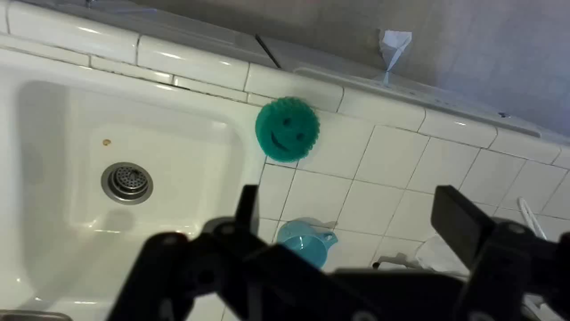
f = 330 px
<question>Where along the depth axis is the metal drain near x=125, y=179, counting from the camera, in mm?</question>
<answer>751 mm.</answer>
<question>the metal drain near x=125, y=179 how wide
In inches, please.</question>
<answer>4.4 in.</answer>
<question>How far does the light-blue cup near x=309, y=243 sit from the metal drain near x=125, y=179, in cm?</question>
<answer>45.4 cm.</answer>
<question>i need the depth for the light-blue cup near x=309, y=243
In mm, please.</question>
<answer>591 mm.</answer>
